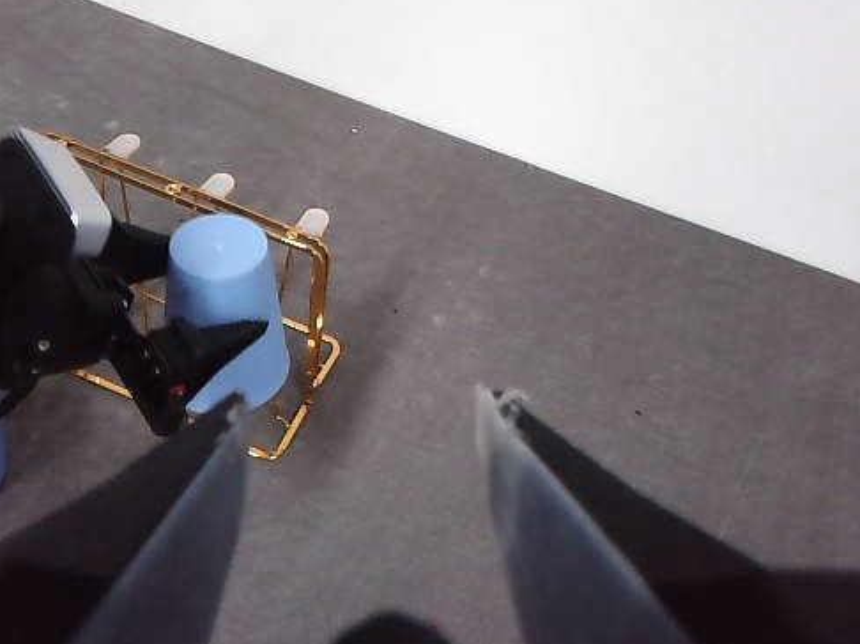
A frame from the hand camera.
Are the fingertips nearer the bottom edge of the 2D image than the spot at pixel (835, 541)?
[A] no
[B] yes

[A]

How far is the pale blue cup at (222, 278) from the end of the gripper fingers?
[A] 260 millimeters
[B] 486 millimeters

[A]

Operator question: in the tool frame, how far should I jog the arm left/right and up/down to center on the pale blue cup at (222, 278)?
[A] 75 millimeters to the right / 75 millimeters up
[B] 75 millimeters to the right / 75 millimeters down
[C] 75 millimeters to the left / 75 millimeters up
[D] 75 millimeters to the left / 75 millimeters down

[D]

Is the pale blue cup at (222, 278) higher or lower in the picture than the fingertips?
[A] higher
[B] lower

[A]

